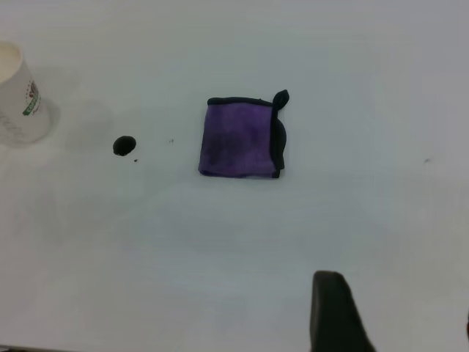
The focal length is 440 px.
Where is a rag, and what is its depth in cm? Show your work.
Pixel: (241, 138)
Edges: (203, 130), (286, 135)
Size in the image = √((286 − 203)² + (135 − 130)²) = 83 px
True size ≈ 11.1 cm
Distance from the camera = focal length × true size ÷ size in the image = 440 × 11.1 ÷ 83 = 58.8 cm
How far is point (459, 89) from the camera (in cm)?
61.4
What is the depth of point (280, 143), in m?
0.58
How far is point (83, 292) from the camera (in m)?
0.51
